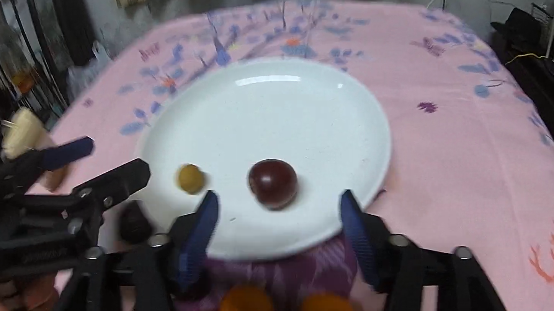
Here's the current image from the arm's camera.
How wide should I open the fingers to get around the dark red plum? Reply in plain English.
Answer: Around 36 mm, I'd say.
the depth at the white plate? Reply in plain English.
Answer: About 261 mm.
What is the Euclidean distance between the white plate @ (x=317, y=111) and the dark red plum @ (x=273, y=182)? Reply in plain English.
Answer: ~119 mm
